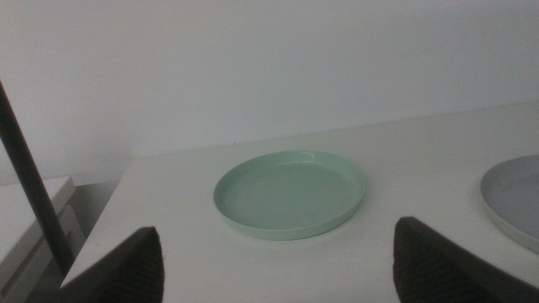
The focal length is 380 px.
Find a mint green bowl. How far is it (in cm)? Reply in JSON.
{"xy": [290, 193], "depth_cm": 47.0}
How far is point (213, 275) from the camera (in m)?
0.35
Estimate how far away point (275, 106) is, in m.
0.61
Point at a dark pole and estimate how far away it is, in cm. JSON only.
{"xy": [30, 185], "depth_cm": 38.8}
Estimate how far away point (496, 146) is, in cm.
51.2
